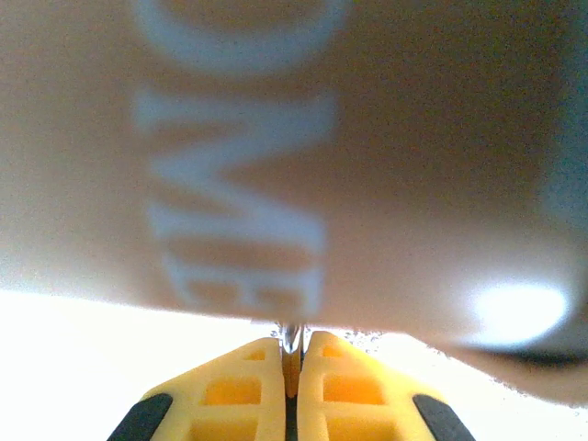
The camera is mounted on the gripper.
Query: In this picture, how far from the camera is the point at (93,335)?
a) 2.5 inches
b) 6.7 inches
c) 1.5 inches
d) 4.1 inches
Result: b
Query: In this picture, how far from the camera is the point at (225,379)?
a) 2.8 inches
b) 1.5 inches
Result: a
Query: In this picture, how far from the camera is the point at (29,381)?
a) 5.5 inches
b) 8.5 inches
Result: a
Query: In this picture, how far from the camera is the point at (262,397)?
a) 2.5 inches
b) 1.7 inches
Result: a
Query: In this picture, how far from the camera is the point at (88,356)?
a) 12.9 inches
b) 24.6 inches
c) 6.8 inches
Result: c
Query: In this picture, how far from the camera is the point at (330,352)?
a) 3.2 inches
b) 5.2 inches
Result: a
